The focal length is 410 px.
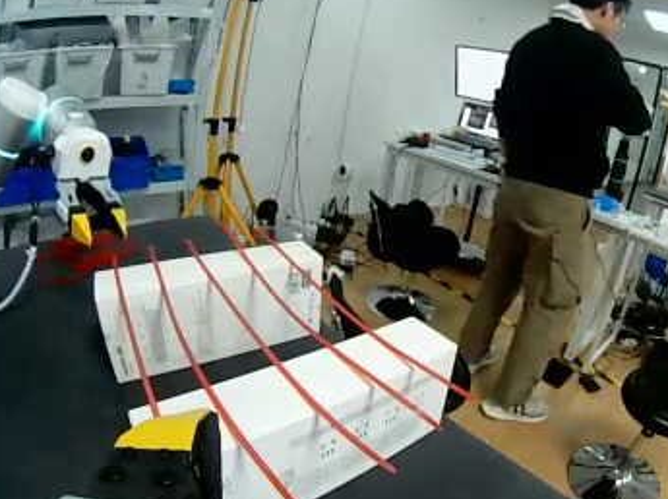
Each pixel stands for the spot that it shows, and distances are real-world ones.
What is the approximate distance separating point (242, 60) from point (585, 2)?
1967 millimetres

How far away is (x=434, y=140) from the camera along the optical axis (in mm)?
2449

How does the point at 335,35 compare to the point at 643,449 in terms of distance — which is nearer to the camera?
the point at 643,449

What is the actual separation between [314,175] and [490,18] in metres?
2.414

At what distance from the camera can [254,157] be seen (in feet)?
8.812

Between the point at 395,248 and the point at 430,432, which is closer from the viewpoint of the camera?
the point at 430,432

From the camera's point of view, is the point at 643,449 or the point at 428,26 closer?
the point at 643,449

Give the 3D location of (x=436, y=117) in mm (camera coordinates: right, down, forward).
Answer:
(892, -1212, 3492)

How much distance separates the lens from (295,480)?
0.923ft

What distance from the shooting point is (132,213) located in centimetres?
228.4

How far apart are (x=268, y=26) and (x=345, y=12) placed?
0.621 m

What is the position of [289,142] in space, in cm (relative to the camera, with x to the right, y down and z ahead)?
(-33.5, -73.9, 279.8)

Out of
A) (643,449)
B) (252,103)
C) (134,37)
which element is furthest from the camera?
(252,103)

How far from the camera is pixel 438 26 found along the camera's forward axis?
3091mm

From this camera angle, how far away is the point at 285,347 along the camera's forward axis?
0.513 metres

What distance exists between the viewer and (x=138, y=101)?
1652 millimetres

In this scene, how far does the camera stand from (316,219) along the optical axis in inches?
125.20

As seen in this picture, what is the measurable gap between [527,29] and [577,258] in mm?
3851

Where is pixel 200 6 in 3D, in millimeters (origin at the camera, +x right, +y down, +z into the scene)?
(-742, -1150, 1690)

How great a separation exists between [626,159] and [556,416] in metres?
4.096

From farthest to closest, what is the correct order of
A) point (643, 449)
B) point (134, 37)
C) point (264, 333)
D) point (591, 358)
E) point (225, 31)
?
point (225, 31), point (134, 37), point (591, 358), point (643, 449), point (264, 333)

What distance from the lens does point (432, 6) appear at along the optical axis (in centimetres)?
297.6

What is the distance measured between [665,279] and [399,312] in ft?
6.346
